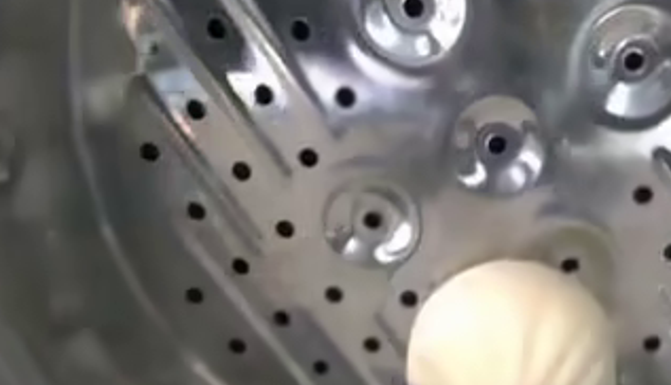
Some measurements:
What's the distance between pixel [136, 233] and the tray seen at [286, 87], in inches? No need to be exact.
about 3 inches

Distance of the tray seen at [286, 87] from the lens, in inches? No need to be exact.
about 9 inches

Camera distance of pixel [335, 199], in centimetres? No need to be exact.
about 25 centimetres

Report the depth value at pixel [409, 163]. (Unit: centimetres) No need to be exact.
about 24 centimetres

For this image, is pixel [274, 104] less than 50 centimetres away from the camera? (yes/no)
yes

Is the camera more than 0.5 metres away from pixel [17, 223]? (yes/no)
no

